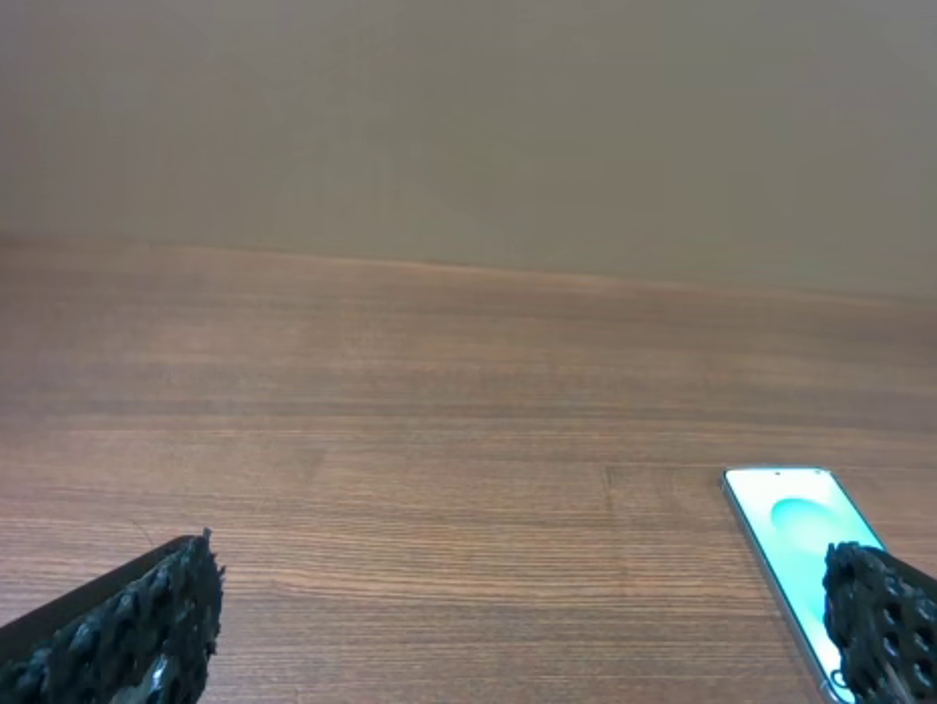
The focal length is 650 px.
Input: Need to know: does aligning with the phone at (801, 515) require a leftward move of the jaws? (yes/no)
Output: no
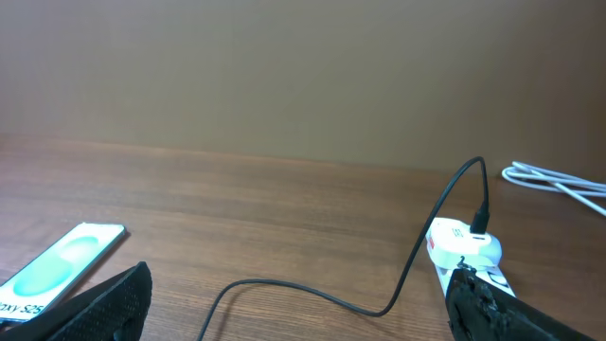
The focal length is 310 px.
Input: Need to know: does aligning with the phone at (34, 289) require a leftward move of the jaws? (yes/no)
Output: yes
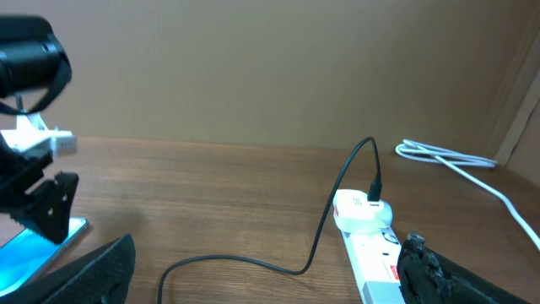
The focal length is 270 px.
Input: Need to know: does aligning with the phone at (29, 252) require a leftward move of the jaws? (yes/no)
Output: yes
